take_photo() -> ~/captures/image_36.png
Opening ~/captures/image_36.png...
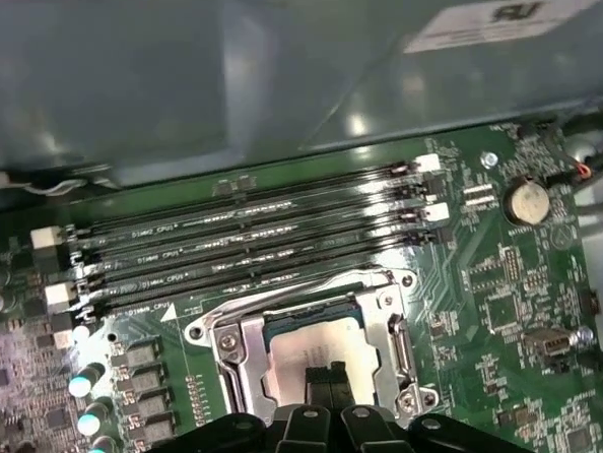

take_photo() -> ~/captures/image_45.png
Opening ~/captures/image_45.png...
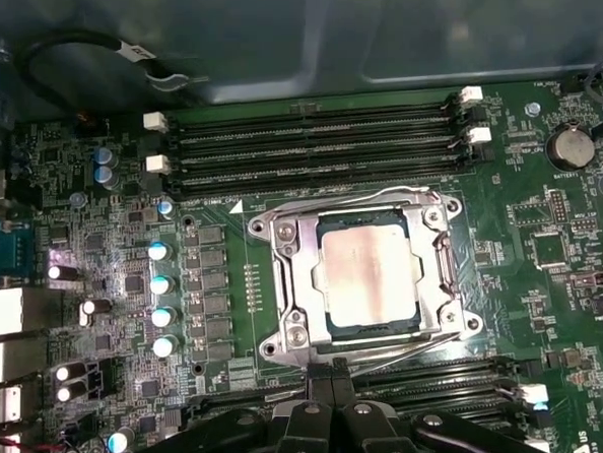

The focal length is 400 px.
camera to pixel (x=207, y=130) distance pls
19.1 cm
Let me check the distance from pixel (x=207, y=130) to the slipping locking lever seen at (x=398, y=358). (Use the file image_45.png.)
13.7 cm
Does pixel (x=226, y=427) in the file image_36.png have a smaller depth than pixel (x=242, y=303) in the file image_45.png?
yes
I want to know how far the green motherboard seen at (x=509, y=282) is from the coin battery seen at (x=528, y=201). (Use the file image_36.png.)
4.0 cm
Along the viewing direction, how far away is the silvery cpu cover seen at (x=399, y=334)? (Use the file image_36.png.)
17.4 cm
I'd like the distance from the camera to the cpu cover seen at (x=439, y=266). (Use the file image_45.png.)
18.4 cm
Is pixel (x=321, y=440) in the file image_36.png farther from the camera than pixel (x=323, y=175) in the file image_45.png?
no
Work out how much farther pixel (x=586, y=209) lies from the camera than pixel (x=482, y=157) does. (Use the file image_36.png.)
2.9 cm
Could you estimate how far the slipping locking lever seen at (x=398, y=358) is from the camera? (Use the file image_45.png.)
18.0 cm
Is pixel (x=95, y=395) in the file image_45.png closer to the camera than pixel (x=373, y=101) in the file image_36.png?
no
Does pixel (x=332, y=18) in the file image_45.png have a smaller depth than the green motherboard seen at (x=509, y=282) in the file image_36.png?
yes
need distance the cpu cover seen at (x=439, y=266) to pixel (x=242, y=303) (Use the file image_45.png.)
9.1 cm
